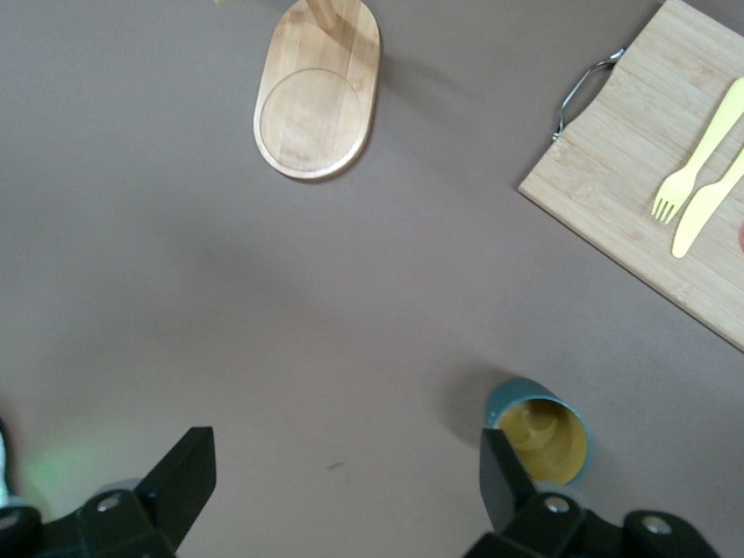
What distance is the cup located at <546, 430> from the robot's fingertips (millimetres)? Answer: My estimate: 358 mm.
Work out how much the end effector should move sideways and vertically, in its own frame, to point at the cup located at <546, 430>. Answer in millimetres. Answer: Go 184 mm right and 113 mm down.
